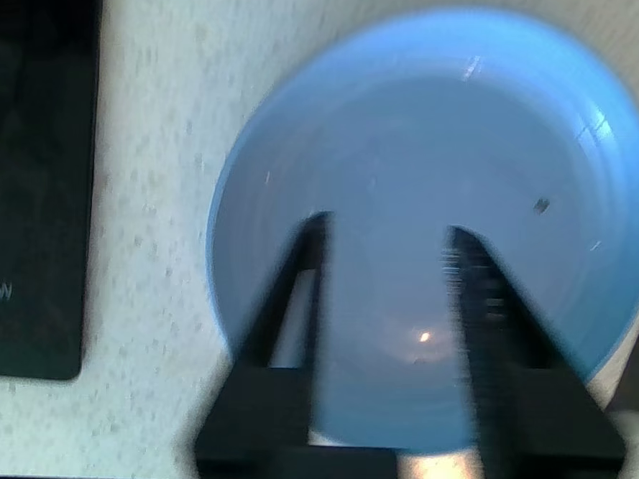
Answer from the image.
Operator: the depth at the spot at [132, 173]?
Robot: 20.2 cm.
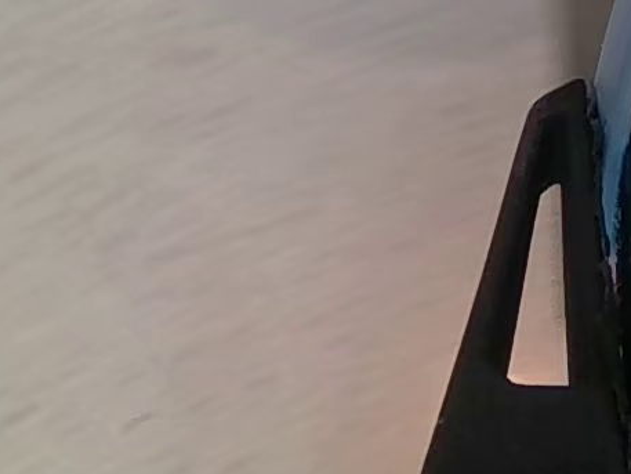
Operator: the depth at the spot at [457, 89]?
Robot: 26.5 cm.
